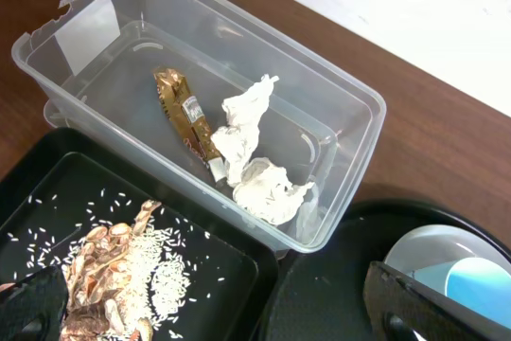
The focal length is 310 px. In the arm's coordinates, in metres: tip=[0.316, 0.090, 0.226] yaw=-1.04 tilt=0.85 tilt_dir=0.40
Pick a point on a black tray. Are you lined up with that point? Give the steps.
Black tray: pixel (69, 174)
Spot straight below the gripper: (183, 291)
Error right in the image ≈ -0.130 m
Error up in the image ≈ 0.117 m
Image right, in the arm's axes = (cos(yaw), sin(yaw)) = (cos(-1.04), sin(-1.04)) = (0.506, -0.862)
Image up, in the arm's axes = (-sin(yaw), cos(yaw)) = (0.862, 0.506)
Move = error right * image right + error up * image up = -0.130 * (0.506, -0.862) + 0.117 * (0.862, 0.506) = (0.035, 0.171) m
Target = tip + move = (0.316, 0.090) + (0.035, 0.171) = (0.351, 0.261) m
Length of the move = sqrt(0.035^2 + 0.171^2) = 0.175 m
Lined up (within 0.02 m)? 0.175 >= 0.02, so no
